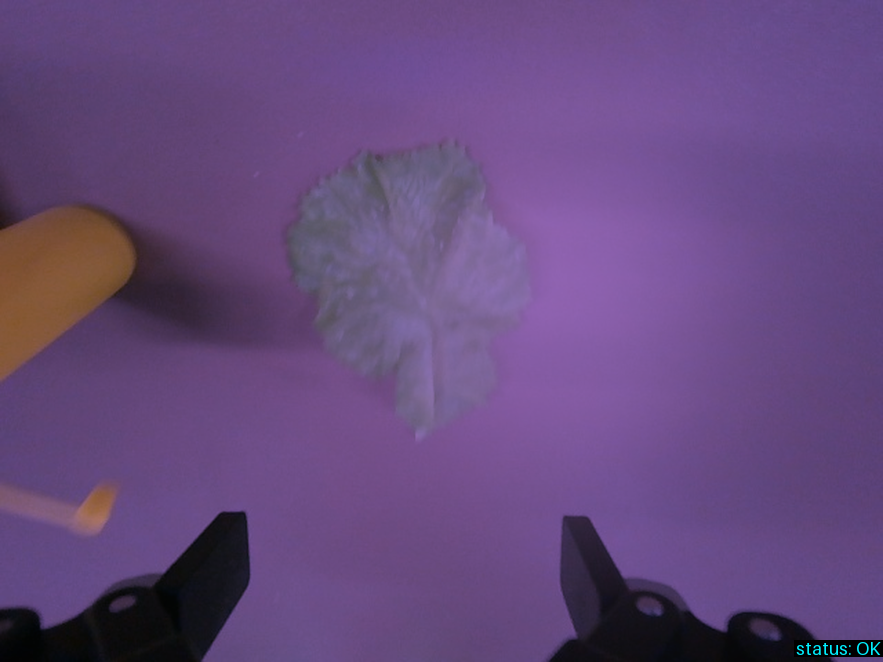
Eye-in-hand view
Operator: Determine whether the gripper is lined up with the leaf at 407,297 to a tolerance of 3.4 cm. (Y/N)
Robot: N
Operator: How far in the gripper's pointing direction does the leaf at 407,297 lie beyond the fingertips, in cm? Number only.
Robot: 11.2
